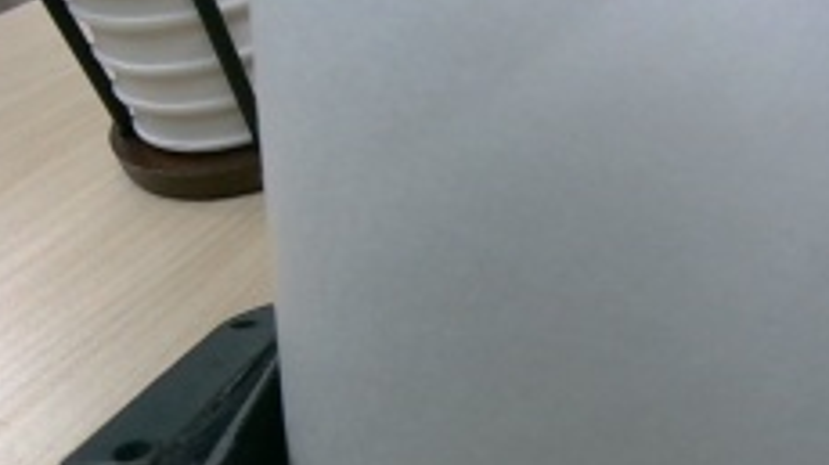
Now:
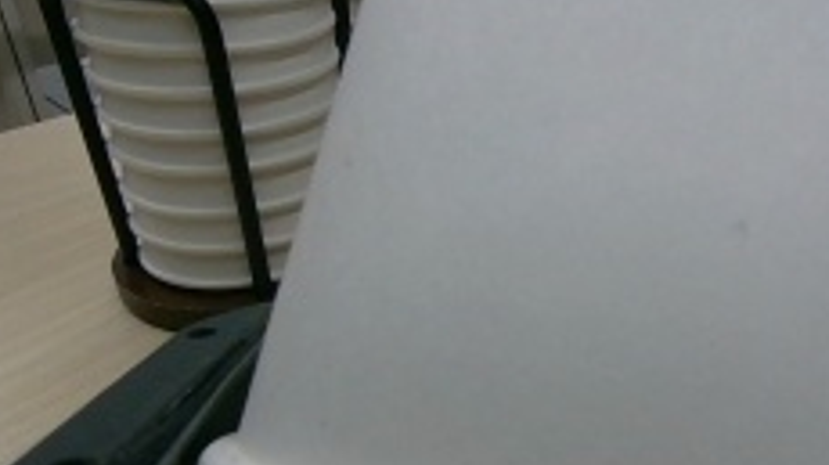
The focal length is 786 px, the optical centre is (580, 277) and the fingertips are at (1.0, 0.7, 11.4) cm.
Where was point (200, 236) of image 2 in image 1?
[186, 93]
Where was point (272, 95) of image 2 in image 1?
out of view
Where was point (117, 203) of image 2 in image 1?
[97, 72]
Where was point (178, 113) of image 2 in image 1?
out of view
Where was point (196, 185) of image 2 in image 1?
[170, 37]
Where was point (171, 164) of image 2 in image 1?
[139, 16]
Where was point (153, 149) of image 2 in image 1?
[118, 2]
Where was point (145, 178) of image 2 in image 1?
[118, 37]
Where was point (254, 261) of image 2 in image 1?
[247, 114]
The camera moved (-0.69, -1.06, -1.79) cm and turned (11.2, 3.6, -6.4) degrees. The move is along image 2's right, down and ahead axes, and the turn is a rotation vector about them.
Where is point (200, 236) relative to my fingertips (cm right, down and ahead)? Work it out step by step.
Same point in image 1: (186, 93)
Lens distortion: small
Corrected for the turn = (186, 93) rotated by (-11.2, -3.6, 6.4) degrees = (151, 201)
Shift in x = 151 − 200 = -49 px
Pixels from centre = 151 − 580 = -429 px
Depth = (focal length × move right − pixels from centre × move ahead) ÷ shift = (786 × (-0.69) − (-429) × (-1.79)) ÷ (-49) = (-542.34 − 767.91) ÷ (-49) = -1310.25 ÷ (-49) = 26.7 cm
Right of the camera = (x − centre x) × depth ÷ focal length = (200 − 580) × 26.7 ÷ 786 = -12.9 cm
Down from the camera = (y − centre y) × depth ÷ focal length = (236 − 277) × 26.7 ÷ 786 = -1.4 cm
Offset = (right, down, depth) − fingertips = (-12.9, -1.4, 26.7) − (1.0, 0.7, 11.4) = (-13.9, -2.1, 15.3) cm
Between the fingers? no
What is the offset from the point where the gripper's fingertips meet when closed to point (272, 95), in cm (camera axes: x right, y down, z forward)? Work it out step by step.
Same point in image 1: out of view, so can't triangulate
Depth ≈ 25.7 cm
Right of the camera = (x − centre x) × depth ÷ focal length = (272 − 580) × 25.7 ÷ 786 = -10.1 cm
Down from the camera = (y − centre y) × depth ÷ focal length = (95 − 277) × 25.7 ÷ 786 = -6.0 cm
Offset = (right, down, depth) − fingertips = (-10.1, -6.0, 25.7) − (1.0, 0.7, 11.4) = (-11.1, -6.7, 14.3) cm
Between the fingers? no
